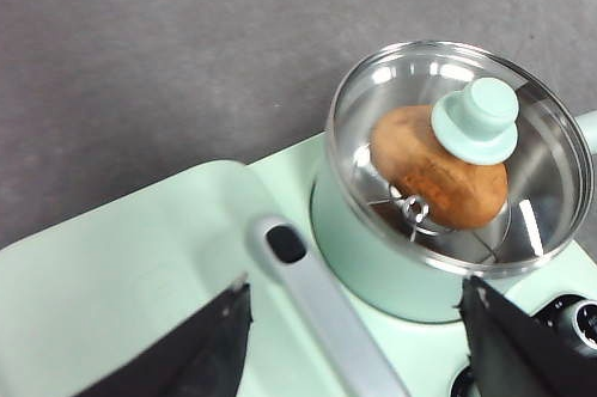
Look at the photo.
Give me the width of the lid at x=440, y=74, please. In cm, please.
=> 15.5 cm
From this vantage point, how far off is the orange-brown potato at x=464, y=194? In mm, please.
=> 304 mm
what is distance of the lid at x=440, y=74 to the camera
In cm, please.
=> 36.1 cm
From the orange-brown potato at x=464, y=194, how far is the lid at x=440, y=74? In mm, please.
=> 95 mm
